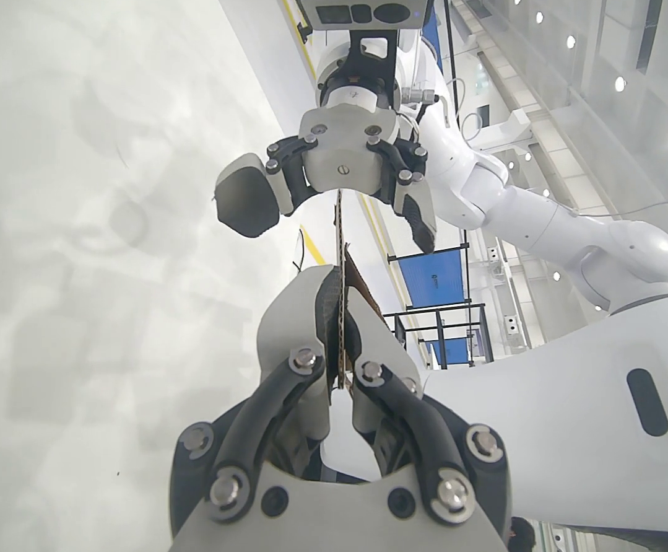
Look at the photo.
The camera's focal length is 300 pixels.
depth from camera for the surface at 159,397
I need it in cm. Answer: About 26.1 centimeters
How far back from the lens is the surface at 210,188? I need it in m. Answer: About 0.371 meters
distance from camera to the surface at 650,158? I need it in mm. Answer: About 3407 millimeters
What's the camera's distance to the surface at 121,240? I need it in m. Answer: About 0.254 meters
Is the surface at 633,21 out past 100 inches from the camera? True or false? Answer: True
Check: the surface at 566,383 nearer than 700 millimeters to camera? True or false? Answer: True
